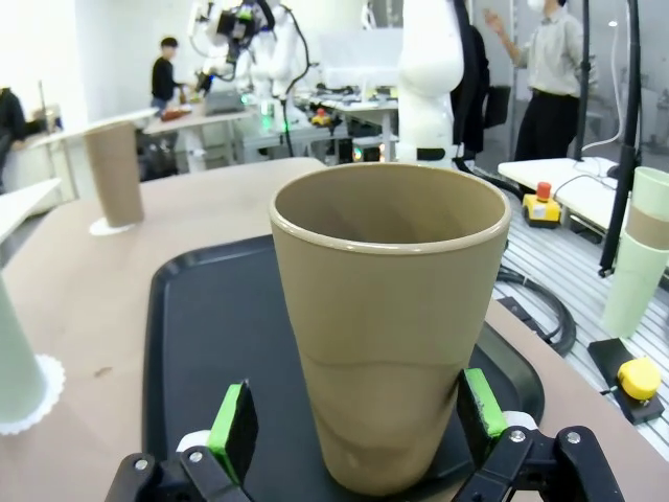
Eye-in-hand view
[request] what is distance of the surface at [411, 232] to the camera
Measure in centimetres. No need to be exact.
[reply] around 18 cm
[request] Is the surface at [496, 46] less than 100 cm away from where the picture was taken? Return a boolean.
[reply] false
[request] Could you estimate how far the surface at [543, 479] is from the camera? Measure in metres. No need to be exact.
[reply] around 0.08 m
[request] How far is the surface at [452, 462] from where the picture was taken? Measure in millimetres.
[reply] around 194 mm
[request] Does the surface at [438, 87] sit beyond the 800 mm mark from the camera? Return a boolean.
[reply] false
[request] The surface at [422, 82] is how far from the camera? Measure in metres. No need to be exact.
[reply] around 0.61 m
